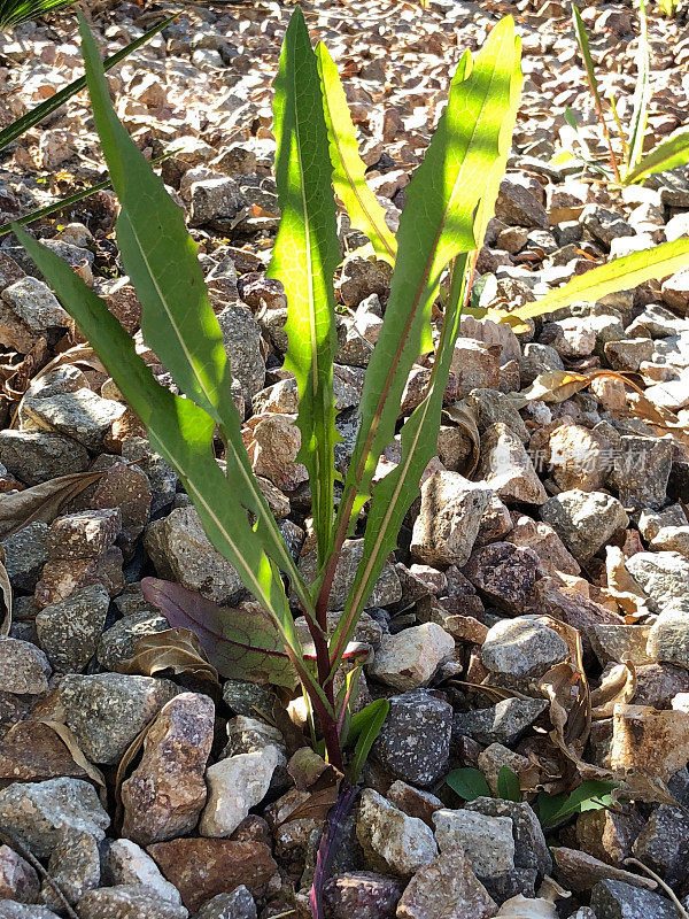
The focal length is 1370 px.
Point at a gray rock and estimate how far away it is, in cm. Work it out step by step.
Location: (111, 710)
Edge pixels: (68, 725), (176, 687)
Apparent size = √((176 - 68)² + (725 - 687)²) = 114 px
True size ≈ 3.2 cm
Distance = focal length × true size / apparent size = 1370 × 3.2 / 114 = 38.5 cm
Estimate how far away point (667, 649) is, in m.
0.437
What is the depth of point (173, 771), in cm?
37.0
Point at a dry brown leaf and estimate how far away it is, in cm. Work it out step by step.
Location: (171, 657)
Edge pixels: (134, 649), (216, 670)
Apparent size = √((216 - 134)² + (670 - 649)²) = 85 px
True size ≈ 2.5 cm
Distance = focal length × true size / apparent size = 1370 × 2.5 / 85 = 40.3 cm
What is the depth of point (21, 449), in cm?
47.9
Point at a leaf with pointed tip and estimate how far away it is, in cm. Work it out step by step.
Location: (432, 402)
Edge pixels: (335, 659), (510, 25)
Apparent size = √((510 - 335)² + (659 - 25)²) = 658 px
True size ≈ 18.1 cm
Distance = focal length × true size / apparent size = 1370 × 18.1 / 658 = 37.7 cm
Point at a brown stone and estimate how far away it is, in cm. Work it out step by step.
Location: (170, 772)
Edge pixels: (145, 844), (196, 693)
Apparent size = √((196 - 145)² + (844 - 693)²) = 159 px
True size ≈ 4.3 cm
Distance = focal length × true size / apparent size = 1370 × 4.3 / 159 = 37.1 cm
